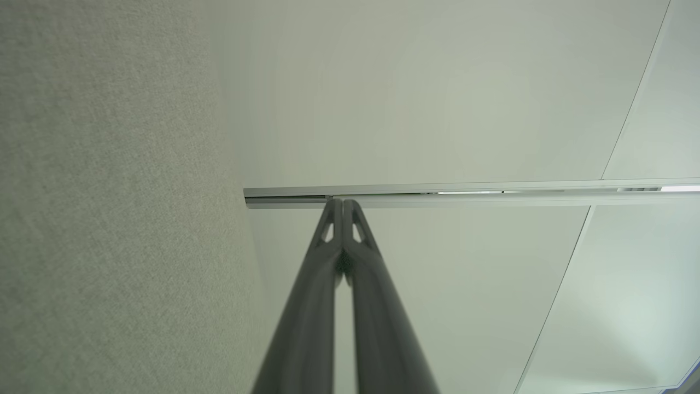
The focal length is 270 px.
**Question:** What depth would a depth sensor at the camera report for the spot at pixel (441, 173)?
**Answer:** About 28.7 in.

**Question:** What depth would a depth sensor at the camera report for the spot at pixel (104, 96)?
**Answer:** About 6.7 in.

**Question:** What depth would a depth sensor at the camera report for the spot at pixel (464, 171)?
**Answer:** About 27.3 in.

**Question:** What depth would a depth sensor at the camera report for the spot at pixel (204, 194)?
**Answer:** About 11.7 in.

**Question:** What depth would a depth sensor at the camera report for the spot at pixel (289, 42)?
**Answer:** About 23.1 in.

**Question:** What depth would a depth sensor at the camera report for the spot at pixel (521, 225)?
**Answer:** About 29.0 in.

